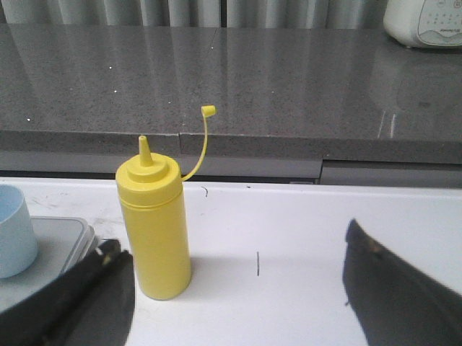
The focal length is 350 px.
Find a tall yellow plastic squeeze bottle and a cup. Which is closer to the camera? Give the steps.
Tall yellow plastic squeeze bottle: at (148, 179), depth: about 32.3 cm
Cup: at (18, 241), depth: about 37.3 cm
Depths: 32.3 < 37.3
Closer: tall yellow plastic squeeze bottle
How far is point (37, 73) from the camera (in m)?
0.736
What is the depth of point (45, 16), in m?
1.089
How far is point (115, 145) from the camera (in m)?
0.549
